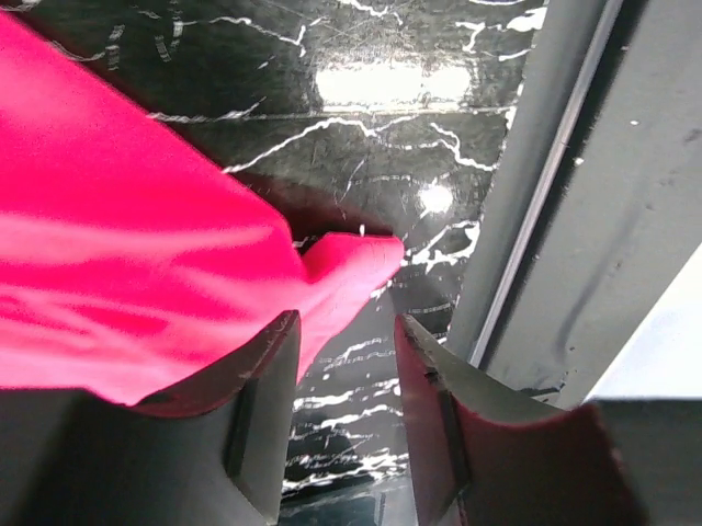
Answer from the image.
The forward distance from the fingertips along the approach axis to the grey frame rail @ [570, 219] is 9.1 cm.
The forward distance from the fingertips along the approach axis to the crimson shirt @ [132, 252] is 2.8 cm.
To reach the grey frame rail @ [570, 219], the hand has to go right.
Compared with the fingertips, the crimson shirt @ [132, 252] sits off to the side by 8.3 cm to the left.
